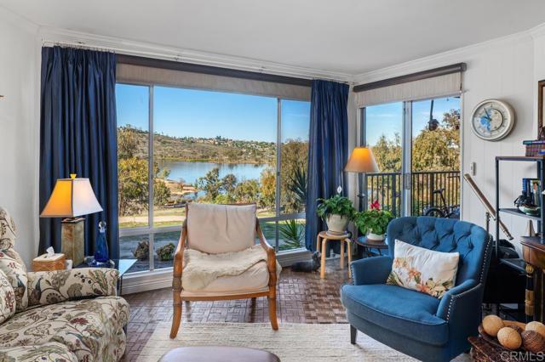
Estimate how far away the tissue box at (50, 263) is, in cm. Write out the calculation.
Opposite edges: (31, 263), (65, 261)
Real size ≈ 22.9 cm
Apparent size = √((65 - 31)² + (263 - 261)²) = 34 px
Focal length ≈ 360 px
Depth = focal length · real size / apparent size = 360 · 22.9 / 34 = 242.5 cm
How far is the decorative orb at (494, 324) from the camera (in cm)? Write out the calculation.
Opposite edges: (481, 325), (504, 325)
Real size ≈ 11.2 cm
Apparent size = 504 - 481 = 23 px
Depth = focal length · real size / apparent size = 360 · 11.2 / 23 = 175.3 cm
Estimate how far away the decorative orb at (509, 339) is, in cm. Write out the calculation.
Opposite edges: (497, 338), (521, 338)
Real size ≈ 11.4 cm
Apparent size = 521 - 497 = 24 px
Depth = focal length · real size / apparent size = 360 · 11.4 / 24 = 171.0 cm
